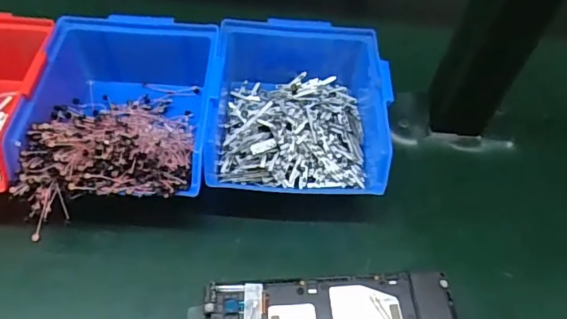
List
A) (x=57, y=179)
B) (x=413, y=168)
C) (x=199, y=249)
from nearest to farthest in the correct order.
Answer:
1. (x=57, y=179)
2. (x=199, y=249)
3. (x=413, y=168)

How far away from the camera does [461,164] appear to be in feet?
1.267

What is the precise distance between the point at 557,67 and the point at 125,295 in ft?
5.600

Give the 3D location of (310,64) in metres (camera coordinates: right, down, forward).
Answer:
(0.023, -0.081, 0.404)

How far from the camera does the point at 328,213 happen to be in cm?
35.4

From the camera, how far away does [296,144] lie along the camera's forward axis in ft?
1.157

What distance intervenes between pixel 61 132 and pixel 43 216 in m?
0.059

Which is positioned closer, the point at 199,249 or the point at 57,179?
the point at 57,179

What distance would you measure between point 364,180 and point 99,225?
190 millimetres

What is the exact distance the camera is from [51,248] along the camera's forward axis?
0.318 meters

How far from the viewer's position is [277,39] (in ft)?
1.266

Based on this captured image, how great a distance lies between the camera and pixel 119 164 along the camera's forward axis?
12.25 inches

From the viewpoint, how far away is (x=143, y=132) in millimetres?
347

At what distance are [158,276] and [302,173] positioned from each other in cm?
12.1

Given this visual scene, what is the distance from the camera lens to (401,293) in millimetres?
293

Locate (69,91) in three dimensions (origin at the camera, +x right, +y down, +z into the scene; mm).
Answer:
(-167, -54, 375)

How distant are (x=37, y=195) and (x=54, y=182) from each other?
0.012 m

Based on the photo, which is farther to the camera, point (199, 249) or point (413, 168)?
point (413, 168)

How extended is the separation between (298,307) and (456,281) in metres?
0.118

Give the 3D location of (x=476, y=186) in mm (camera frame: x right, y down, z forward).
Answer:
(150, 21, 374)

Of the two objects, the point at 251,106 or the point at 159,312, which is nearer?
the point at 159,312

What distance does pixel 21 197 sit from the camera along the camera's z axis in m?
0.289

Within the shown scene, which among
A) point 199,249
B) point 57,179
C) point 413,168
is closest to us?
point 57,179
